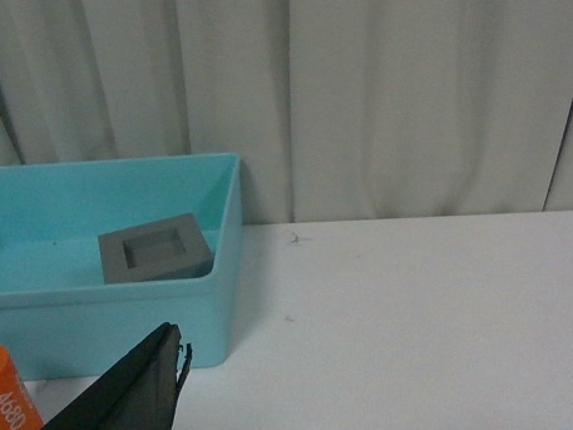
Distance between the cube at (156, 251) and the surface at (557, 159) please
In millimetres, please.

Around 469 millimetres

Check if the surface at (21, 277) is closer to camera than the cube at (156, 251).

No

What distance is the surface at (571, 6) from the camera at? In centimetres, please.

Around 46.3 centimetres

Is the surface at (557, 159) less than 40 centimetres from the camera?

No

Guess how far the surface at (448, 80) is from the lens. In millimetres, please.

Around 532 millimetres

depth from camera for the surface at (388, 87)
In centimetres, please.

Around 53.4 centimetres

